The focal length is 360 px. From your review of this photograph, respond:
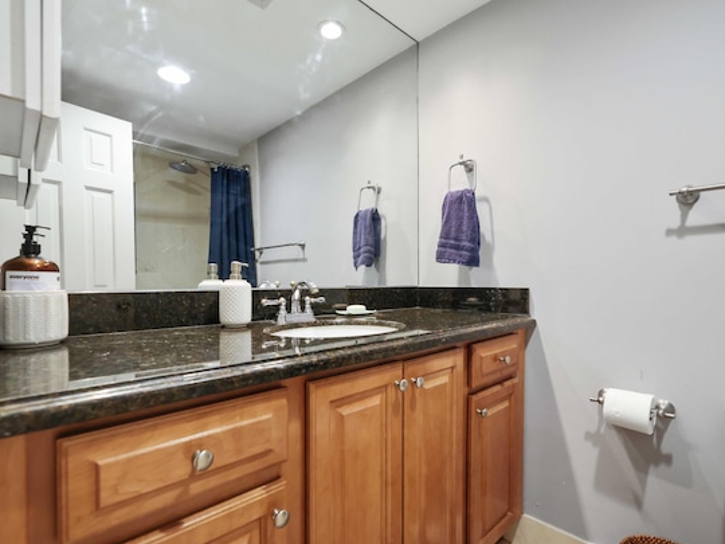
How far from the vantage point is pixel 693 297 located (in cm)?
109

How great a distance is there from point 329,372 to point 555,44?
1.54 metres

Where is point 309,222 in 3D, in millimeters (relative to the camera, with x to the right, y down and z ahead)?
(-239, -224, 1618)

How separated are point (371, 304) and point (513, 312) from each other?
24.9 inches

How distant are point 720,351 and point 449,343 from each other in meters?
0.82

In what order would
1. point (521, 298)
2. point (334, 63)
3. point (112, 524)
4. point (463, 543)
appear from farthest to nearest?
point (334, 63), point (521, 298), point (463, 543), point (112, 524)

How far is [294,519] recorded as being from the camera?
0.70m

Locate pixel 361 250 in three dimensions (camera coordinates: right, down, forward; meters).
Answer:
(0.00, -0.11, 1.79)

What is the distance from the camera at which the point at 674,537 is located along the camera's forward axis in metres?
1.11

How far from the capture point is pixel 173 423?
53 centimetres

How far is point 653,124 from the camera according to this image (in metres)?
1.18

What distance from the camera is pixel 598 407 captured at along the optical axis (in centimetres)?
127

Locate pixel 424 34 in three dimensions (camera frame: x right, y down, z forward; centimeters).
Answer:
(33, -123, 186)

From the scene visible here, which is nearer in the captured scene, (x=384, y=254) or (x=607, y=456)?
(x=607, y=456)

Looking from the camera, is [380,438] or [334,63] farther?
[334,63]

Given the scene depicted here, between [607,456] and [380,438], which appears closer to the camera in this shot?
[380,438]

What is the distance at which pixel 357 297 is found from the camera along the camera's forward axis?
65.1 inches

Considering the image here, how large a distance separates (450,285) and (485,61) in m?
1.04

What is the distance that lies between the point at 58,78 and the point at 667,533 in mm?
1916

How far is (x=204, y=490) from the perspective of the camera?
0.57 m

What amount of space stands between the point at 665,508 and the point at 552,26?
1.78 m

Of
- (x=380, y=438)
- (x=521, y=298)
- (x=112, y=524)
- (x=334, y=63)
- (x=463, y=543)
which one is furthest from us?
(x=334, y=63)

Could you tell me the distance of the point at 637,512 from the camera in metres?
1.18
